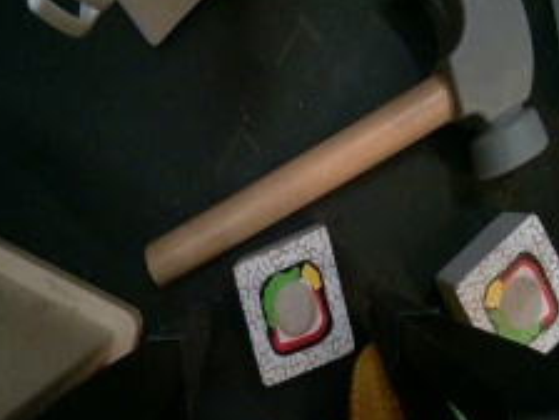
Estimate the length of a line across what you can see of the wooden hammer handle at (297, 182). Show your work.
True size ~ 13.4 cm
Edges: (151, 269), (450, 93)
Size in pixels = sqrt((450 - 151)**2 + (269 - 93)**2) = 347 px
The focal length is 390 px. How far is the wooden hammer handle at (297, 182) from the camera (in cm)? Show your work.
Distance = focal length * true size / size in pixels = 390 * 13.4 / 347 = 15.1 cm
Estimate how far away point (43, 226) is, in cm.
17.8
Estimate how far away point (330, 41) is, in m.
0.170
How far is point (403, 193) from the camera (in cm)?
17.4
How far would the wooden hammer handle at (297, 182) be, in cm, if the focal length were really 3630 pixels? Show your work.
Distance = focal length * true size / size in pixels = 3630 * 13.4 / 347 = 140.2 cm
